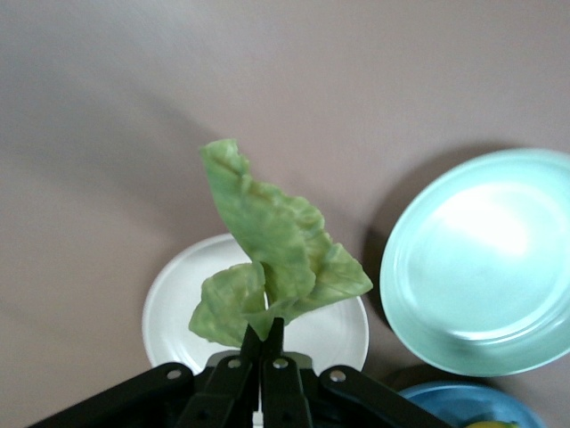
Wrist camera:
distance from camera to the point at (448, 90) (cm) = 26.5
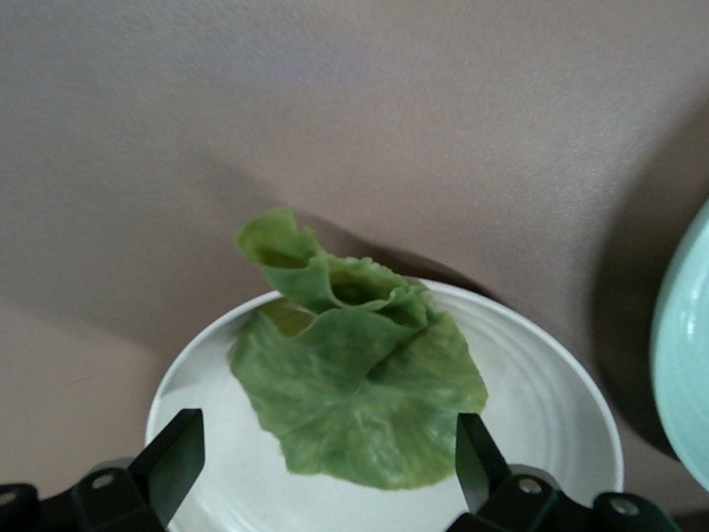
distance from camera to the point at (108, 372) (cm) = 20.1
